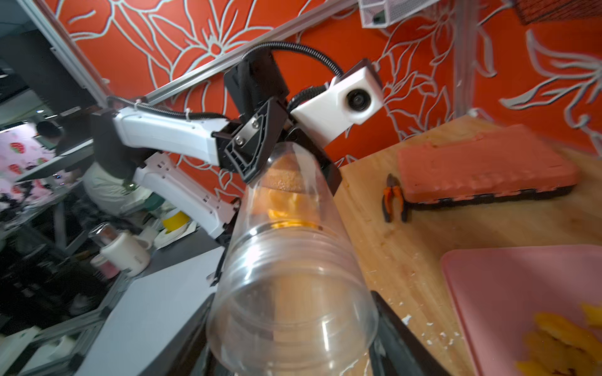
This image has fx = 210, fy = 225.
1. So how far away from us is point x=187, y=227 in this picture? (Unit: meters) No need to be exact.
0.81
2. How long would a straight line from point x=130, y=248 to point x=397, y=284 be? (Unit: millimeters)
782
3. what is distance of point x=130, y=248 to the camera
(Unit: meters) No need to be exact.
0.69
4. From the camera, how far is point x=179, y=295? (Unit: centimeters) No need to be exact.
56
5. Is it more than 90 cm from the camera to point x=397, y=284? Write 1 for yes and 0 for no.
0
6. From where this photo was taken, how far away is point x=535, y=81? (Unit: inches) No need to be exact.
20
